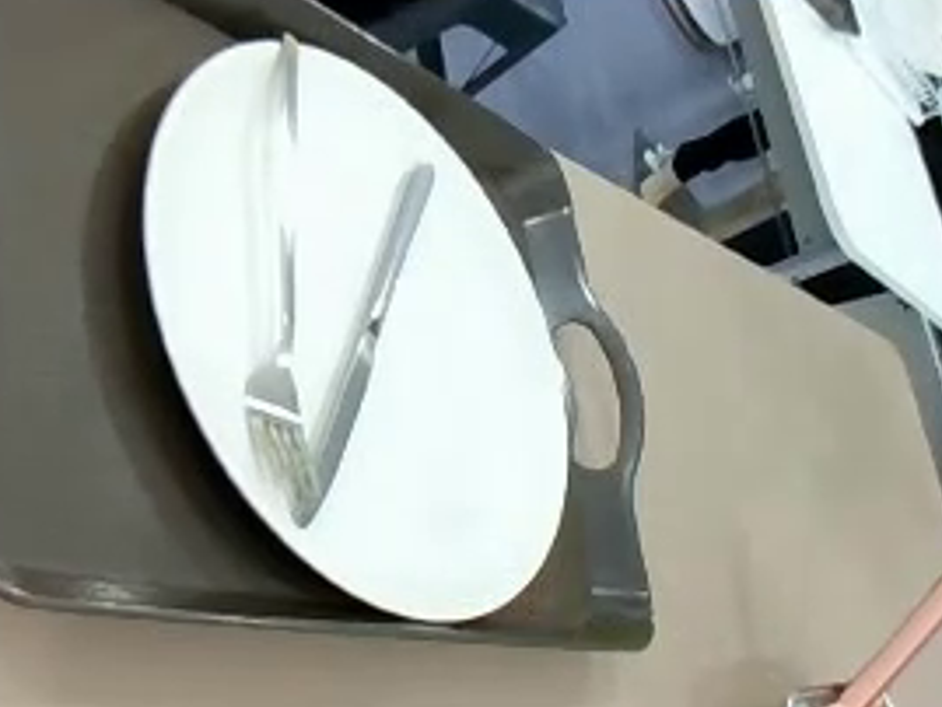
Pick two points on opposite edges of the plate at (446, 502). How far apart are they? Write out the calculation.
Physical size ~ 25.1 cm
Edge pixels: (217, 58), (493, 609)
Size in pixels = sqrt((493 - 217)**2 + (609 - 58)**2) = 616 px
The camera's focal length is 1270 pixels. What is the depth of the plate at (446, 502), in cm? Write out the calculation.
Distance from the camera = focal length * physical size / size in pixels = 1270 * 25.1 / 616 = 51.7 cm
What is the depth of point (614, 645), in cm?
58.7
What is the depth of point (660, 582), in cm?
70.6
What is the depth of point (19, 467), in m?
0.37
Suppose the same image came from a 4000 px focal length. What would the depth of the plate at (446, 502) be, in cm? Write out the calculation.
Distance from the camera = focal length * physical size / size in pixels = 4000 * 25.1 / 616 = 163.0 cm
